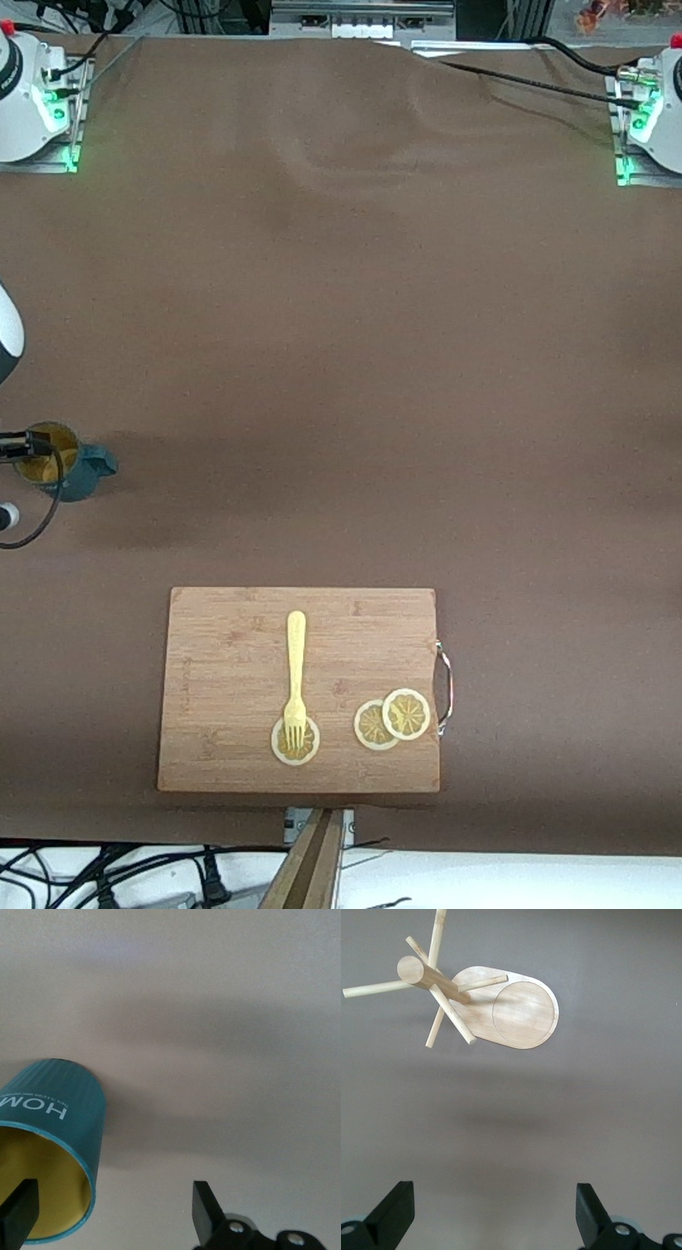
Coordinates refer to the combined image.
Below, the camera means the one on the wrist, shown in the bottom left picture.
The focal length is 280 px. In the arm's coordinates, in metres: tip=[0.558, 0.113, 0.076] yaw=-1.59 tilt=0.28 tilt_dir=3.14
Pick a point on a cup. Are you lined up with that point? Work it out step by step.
Cup: pixel (51, 1117)
Spot straight below the gripper: (121, 1123)
Offset right in the image ≈ -0.032 m
Offset up in the image ≈ 0.049 m
Image right, in the arm's axes = (cos(yaw), sin(yaw)) = (cos(-1.59), sin(-1.59)) = (-0.019, -1.000)
Image up, in the arm's axes = (-sin(yaw), cos(yaw)) = (1.000, -0.019)
Move = offset right × image right + offset up × image up = -0.032 × (-0.019, -1.000) + 0.049 × (1.000, -0.019) = (0.050, 0.031) m
Target = tip + move = (0.558, 0.113) + (0.050, 0.031) = (0.608, 0.144) m
Distance to move = √(0.050² + 0.031²) = 0.059 m
Lined up (within 0.02 m)? 0.059 ≥ 0.02, so no
